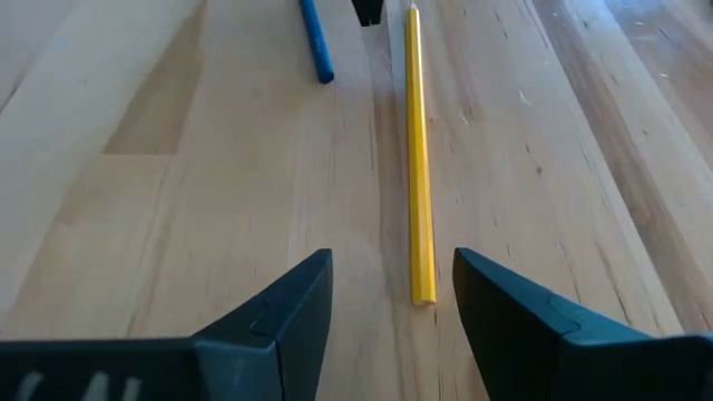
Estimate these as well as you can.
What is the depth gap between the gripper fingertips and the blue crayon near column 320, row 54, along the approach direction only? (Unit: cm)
Around 9.1 cm forward.

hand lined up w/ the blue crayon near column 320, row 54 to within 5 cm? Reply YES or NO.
NO

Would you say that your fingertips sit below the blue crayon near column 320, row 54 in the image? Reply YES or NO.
YES.

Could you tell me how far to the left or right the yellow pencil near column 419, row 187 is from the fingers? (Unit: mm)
Around 11 mm to the right.

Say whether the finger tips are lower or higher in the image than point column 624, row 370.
In the image, the finger tips appear higher than point column 624, row 370.

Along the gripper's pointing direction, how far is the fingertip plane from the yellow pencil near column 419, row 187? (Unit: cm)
Close to 3.7 cm.

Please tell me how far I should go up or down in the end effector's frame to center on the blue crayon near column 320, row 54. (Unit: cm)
You'd move 6.1 cm up.

